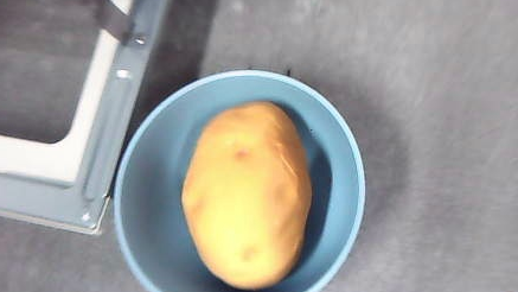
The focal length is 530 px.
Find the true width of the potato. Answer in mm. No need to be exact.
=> 64
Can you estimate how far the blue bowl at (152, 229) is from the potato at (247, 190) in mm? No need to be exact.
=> 59
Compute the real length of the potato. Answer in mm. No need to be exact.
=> 91
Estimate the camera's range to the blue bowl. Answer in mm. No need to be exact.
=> 272
